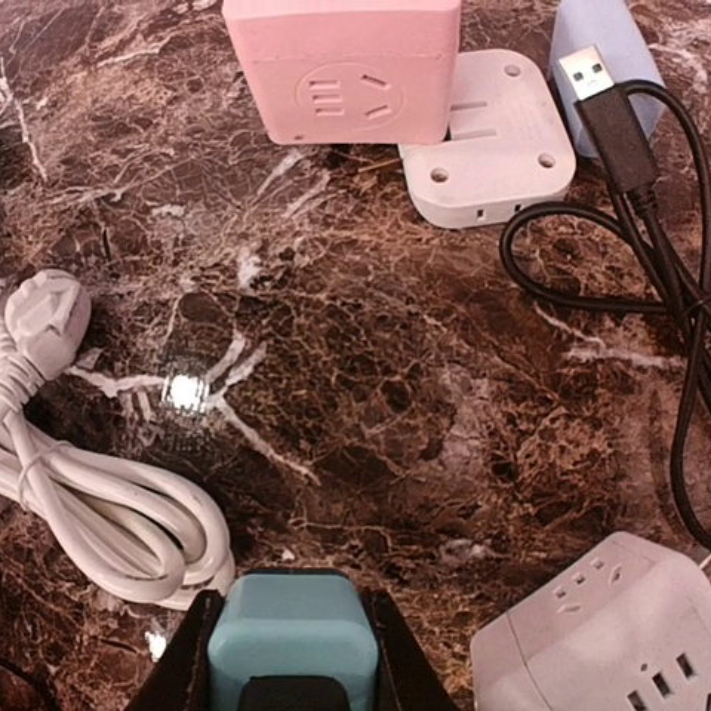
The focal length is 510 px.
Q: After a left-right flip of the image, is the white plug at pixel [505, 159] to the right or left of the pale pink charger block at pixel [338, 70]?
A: left
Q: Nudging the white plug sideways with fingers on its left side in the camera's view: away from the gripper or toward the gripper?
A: away from the gripper
